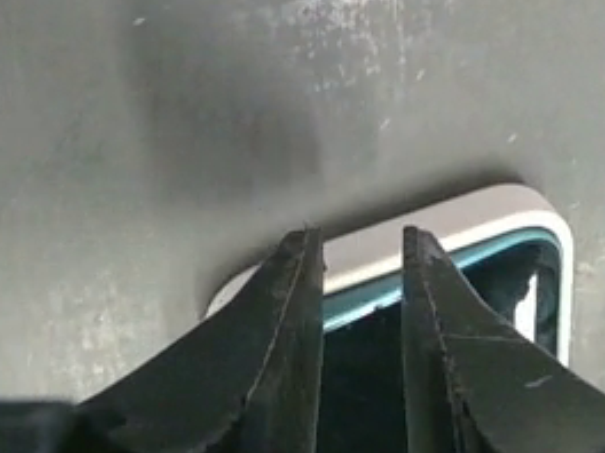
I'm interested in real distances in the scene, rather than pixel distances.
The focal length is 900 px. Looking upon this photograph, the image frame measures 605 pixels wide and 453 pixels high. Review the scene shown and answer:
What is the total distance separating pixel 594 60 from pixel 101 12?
0.095 meters

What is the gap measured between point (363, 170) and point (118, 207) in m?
0.045

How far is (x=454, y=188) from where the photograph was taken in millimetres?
177

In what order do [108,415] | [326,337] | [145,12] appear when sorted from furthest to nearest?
[326,337]
[145,12]
[108,415]

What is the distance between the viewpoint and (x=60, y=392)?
172 millimetres

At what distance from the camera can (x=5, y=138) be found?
0.449 ft

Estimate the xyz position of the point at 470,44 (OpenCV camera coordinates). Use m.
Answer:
(0.030, -0.033, 0.157)

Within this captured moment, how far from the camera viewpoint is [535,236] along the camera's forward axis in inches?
6.81

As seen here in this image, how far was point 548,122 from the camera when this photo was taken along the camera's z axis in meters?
0.175

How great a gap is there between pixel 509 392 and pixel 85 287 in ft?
0.313

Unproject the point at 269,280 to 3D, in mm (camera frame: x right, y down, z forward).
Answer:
(-4, 7, 120)

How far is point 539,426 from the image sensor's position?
0.073 meters

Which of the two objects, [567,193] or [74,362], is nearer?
[74,362]

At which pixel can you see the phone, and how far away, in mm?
(514, 241), 172 mm

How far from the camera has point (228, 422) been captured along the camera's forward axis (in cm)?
7.5

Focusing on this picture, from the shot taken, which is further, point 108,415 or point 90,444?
point 108,415

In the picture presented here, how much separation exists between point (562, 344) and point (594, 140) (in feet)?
0.145

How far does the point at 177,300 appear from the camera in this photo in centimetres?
16.8
